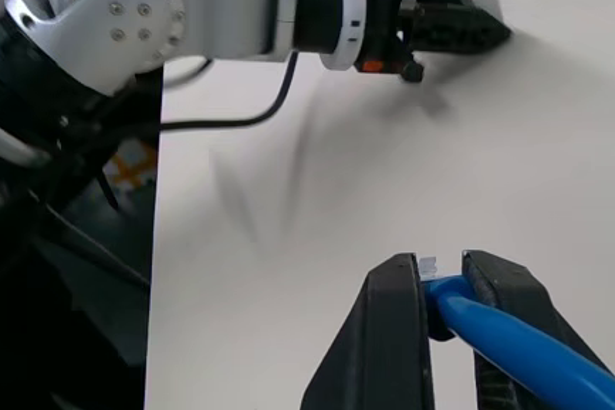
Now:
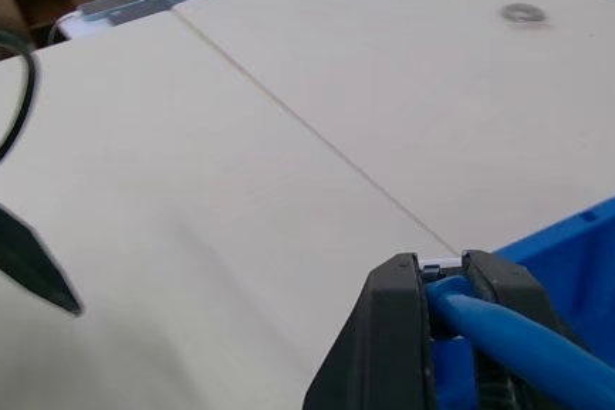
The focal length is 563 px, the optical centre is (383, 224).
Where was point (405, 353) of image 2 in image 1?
on the gripper
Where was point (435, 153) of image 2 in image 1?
out of view
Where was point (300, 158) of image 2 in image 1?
out of view
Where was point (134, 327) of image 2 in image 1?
[514, 127]
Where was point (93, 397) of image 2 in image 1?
[490, 191]
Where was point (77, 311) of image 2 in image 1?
[509, 43]
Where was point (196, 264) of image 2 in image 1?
[567, 67]
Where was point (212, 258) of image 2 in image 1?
[585, 59]
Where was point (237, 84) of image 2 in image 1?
out of view
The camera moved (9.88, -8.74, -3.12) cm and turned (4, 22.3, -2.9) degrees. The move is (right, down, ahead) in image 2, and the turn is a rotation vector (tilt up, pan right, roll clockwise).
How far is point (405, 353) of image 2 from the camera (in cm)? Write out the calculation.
Match in image 1: it moves with the camera, so can't triangulate
Depth ≈ 6.6 cm
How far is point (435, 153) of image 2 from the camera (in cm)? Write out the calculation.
Match in image 1: out of view, so can't triangulate
Depth ≈ 42.2 cm
